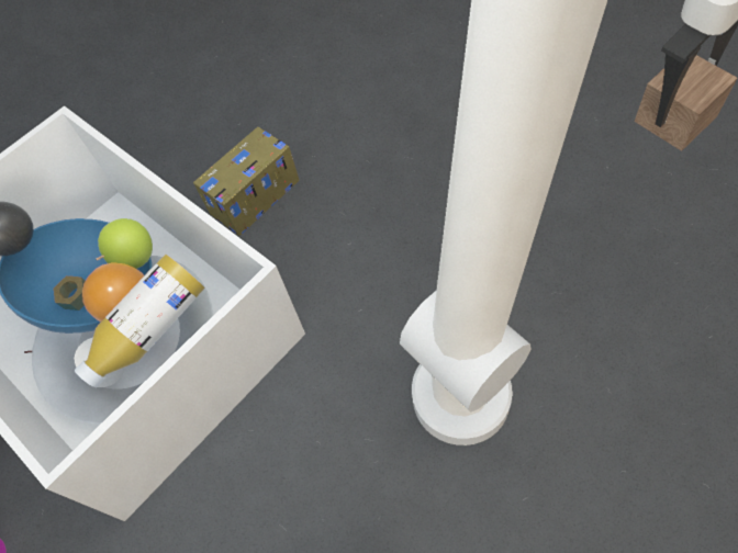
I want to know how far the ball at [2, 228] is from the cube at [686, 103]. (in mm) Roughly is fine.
745 millimetres

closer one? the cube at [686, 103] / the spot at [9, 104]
The cube at [686, 103]

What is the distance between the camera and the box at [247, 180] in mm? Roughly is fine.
871 millimetres

